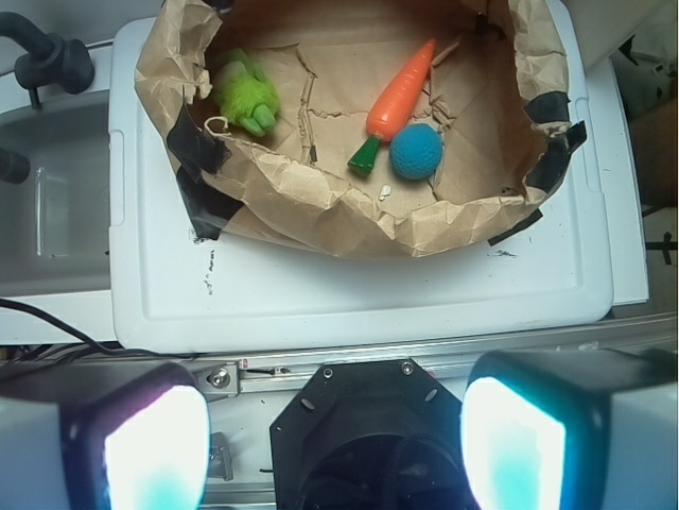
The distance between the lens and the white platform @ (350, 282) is 0.286 m.
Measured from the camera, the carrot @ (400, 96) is 0.280 m away.
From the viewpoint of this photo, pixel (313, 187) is 0.183 m away.
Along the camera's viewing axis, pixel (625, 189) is 0.286 m out.
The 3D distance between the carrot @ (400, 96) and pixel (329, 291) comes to 0.169 m.
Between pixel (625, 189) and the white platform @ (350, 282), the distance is 0.257 m.
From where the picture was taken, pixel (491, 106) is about 0.287 m away.
